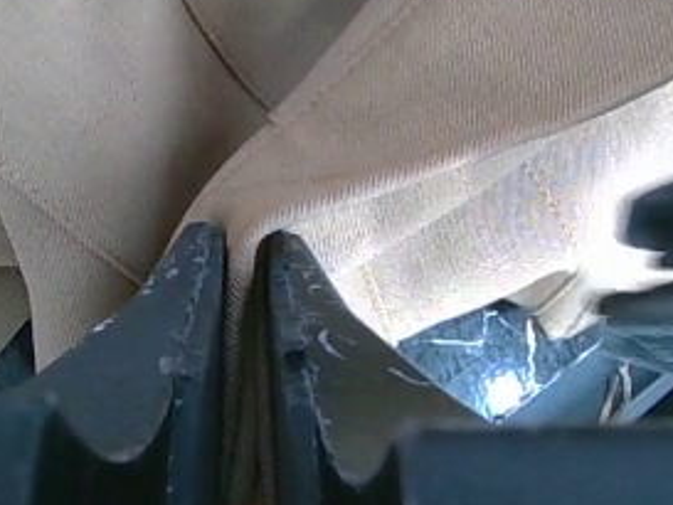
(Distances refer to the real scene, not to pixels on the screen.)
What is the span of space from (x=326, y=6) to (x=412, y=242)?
48 mm

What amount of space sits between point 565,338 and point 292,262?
176mm

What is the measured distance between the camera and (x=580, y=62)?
0.139 meters

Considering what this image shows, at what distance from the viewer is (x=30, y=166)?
0.520 ft

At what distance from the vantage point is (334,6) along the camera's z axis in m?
0.180

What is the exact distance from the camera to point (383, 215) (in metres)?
0.150

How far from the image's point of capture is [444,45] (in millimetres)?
146

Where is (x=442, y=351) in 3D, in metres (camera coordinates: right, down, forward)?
(0.028, 0.026, 0.266)

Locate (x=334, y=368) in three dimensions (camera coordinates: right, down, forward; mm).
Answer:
(0, 11, 94)

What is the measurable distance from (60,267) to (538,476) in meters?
0.138

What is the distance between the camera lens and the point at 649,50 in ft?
0.451

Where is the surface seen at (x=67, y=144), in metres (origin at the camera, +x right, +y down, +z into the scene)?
(-0.045, -0.018, 0.159)

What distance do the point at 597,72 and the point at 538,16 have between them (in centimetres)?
1.3

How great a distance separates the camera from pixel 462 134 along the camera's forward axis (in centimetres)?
14.0

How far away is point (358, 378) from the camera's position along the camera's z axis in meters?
0.091

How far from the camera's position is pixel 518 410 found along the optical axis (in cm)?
28.6

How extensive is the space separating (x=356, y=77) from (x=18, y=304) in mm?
76
